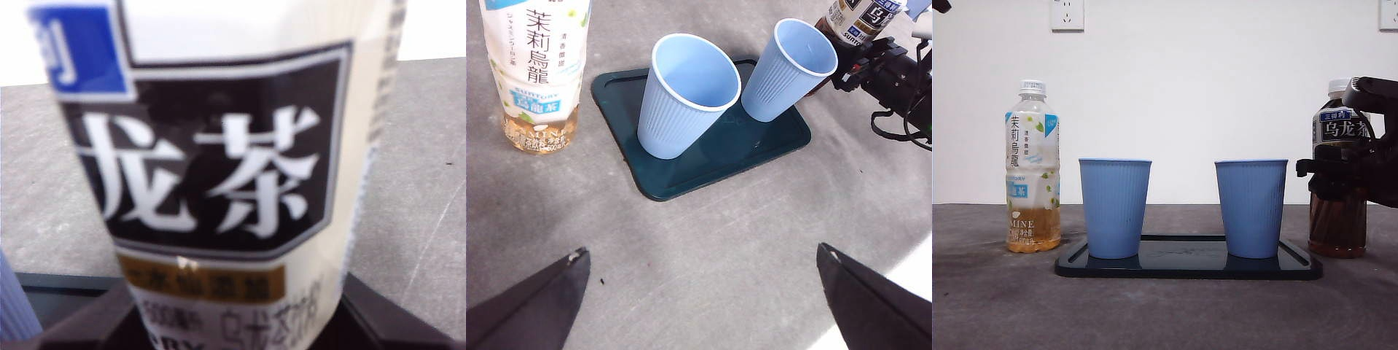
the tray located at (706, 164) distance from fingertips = 262 mm
